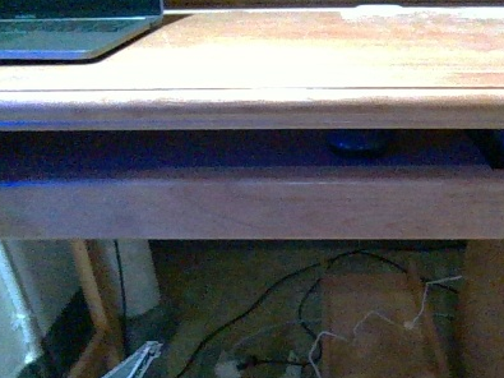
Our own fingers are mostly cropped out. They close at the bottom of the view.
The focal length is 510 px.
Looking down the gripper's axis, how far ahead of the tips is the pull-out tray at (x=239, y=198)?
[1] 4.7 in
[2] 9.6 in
[2]
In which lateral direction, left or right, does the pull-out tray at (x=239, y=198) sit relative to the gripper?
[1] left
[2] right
[1]
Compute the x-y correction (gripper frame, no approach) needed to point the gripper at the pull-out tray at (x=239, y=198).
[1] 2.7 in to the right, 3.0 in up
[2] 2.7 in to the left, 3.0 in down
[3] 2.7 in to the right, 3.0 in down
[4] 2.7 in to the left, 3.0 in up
[2]
